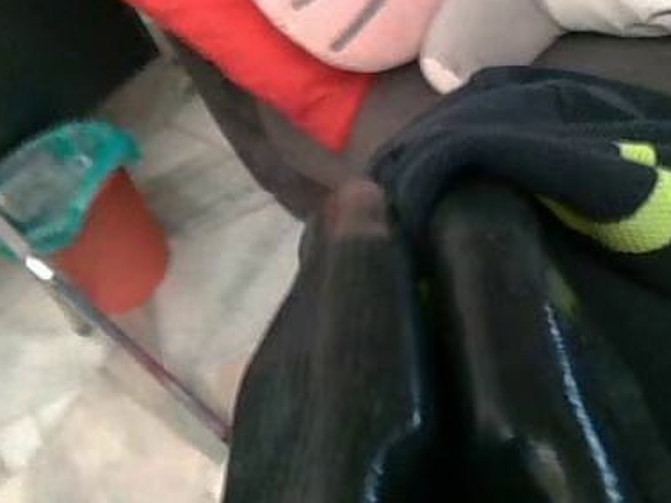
the point at (420, 32) depth (from camera)	26.9 inches
the teal-lined bin seen at (57, 194) distance from viewpoint	44.7 inches
direct distance the teal-lined bin seen at (57, 194)–the point at (390, 265)	45.6 inches
the point at (390, 265) depth value	2.7 inches
viewer distance to the point at (150, 438)	43.6 inches
